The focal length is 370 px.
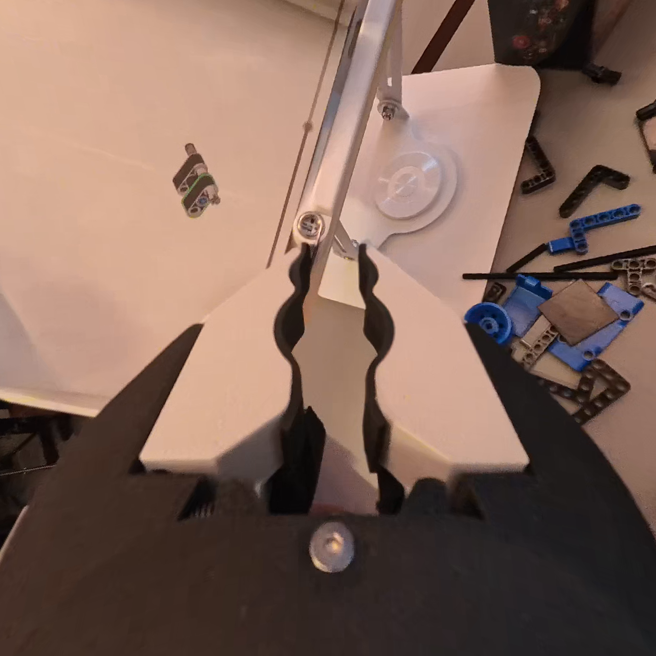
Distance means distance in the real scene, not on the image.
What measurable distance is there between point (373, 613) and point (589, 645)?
24mm

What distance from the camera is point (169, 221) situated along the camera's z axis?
0.143 meters

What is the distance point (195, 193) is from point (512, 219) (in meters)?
0.234

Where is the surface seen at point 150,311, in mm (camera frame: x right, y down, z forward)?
(-71, -8, 150)

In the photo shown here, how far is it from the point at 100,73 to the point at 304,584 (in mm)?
171

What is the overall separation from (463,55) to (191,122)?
29.5cm

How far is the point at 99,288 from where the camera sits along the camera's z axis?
0.145 metres

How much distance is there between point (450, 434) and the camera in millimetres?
70

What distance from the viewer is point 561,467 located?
2.53 inches

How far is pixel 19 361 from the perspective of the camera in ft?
0.469

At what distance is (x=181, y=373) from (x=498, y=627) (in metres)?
0.067

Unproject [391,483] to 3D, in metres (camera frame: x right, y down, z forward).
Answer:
(0.049, 0.117, 0.297)

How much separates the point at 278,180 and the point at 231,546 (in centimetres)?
12.6

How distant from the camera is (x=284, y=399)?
0.076 m

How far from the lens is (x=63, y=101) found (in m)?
0.131

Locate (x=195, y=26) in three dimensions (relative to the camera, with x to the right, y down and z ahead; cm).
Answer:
(-5.1, -11.6, 13.1)

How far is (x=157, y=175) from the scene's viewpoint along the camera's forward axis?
0.138 m

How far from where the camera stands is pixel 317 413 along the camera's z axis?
347 mm
